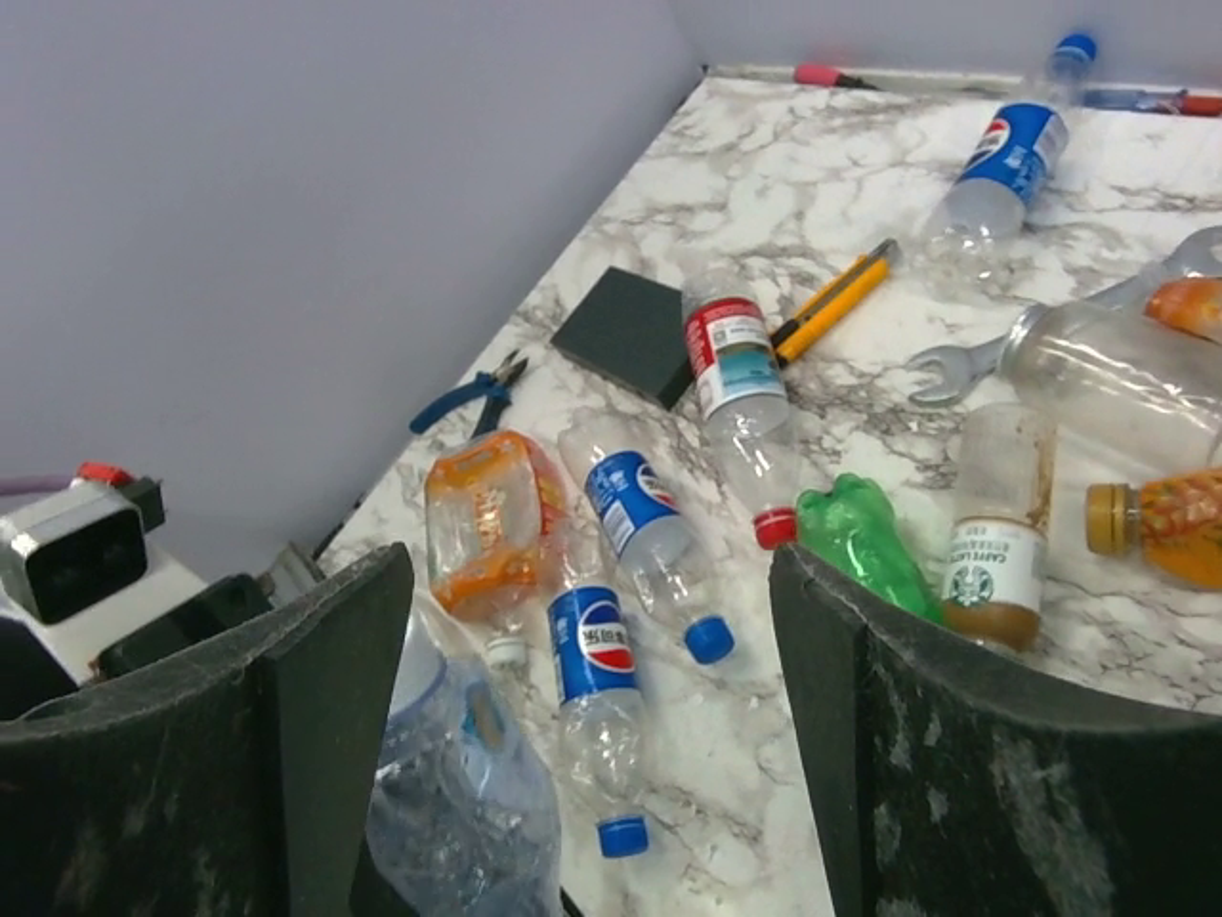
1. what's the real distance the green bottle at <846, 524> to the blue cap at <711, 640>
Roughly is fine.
~0.11 m.
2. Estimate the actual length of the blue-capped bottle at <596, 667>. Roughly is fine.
~0.24 m.
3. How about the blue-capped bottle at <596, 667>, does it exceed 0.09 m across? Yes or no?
No.
